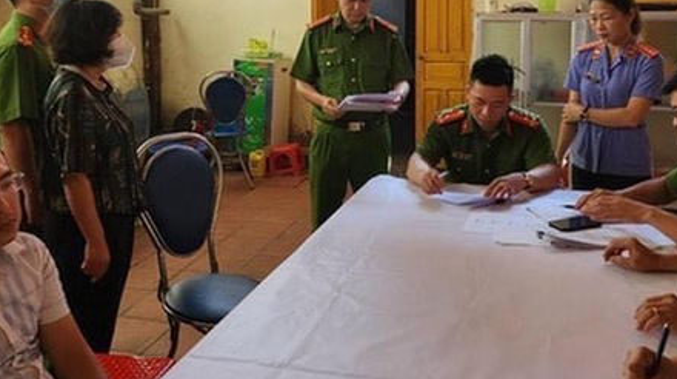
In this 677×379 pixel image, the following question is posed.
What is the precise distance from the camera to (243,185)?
6569mm

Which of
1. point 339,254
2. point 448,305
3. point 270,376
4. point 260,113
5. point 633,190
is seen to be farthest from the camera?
point 260,113

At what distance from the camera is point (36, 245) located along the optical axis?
1.67 metres

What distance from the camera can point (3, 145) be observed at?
8.45 feet

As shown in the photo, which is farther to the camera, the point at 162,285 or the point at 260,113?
the point at 260,113

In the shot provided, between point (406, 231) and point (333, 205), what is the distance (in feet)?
4.54

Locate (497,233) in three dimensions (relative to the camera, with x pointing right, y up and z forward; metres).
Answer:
(0.45, -0.12, 2.28)

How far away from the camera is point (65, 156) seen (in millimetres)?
2265

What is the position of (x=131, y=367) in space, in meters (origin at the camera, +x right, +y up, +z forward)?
(-0.52, -0.45, 2.10)

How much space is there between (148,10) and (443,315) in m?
6.52

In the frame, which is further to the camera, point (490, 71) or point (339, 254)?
point (490, 71)

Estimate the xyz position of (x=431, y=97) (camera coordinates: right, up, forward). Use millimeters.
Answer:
(825, 811, 7118)

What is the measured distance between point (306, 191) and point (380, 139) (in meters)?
2.71

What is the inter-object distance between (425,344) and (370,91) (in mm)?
2315

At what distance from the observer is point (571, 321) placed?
5.40 ft

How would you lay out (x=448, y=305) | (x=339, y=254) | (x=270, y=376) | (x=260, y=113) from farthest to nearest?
(x=260, y=113) → (x=339, y=254) → (x=448, y=305) → (x=270, y=376)

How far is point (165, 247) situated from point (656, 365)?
5.60 feet

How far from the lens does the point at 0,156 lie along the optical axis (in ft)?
5.07

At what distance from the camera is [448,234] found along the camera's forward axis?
2275mm

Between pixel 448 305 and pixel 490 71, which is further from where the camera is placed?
pixel 490 71

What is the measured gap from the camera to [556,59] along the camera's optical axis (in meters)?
6.13

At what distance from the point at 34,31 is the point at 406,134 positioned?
6133mm

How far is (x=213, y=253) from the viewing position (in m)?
2.92
